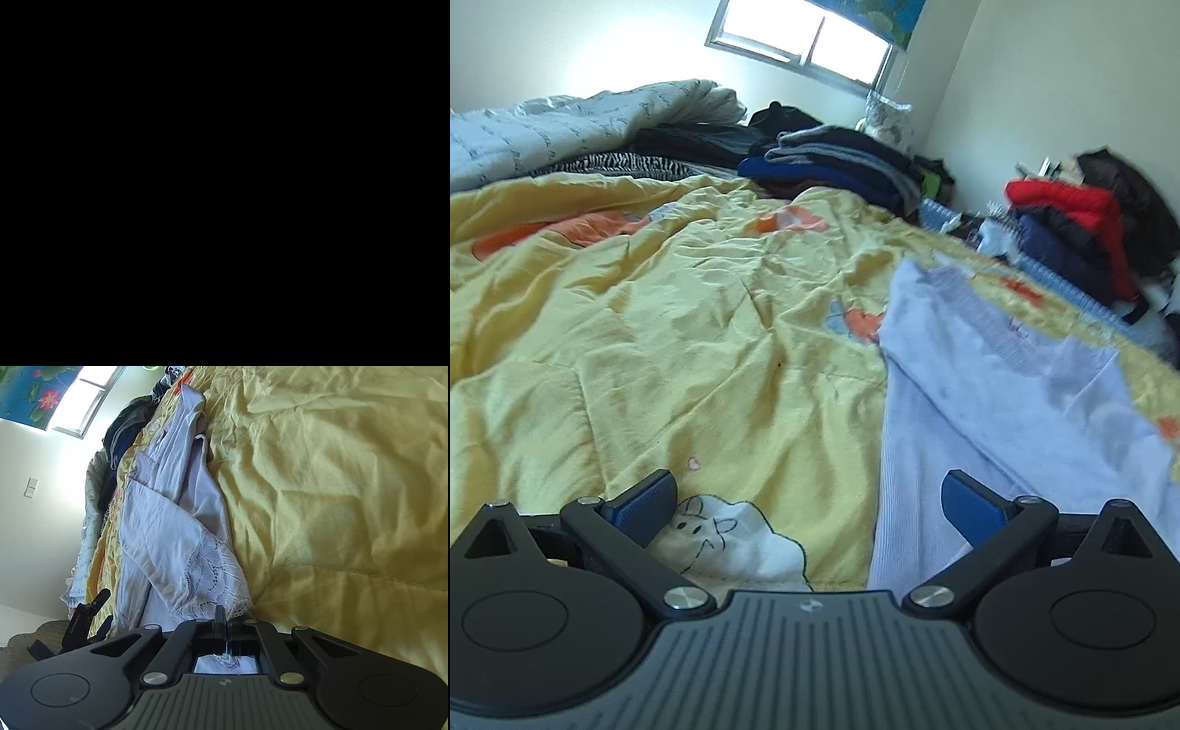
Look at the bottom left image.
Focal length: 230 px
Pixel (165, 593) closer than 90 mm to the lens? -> No
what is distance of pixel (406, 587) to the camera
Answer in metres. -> 0.07 m from the camera.
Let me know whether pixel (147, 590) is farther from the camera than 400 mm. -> No
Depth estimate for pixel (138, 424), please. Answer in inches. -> 26 in, roughly.
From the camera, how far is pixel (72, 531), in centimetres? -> 178 cm, roughly.
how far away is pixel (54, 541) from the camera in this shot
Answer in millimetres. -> 1705 mm, roughly.
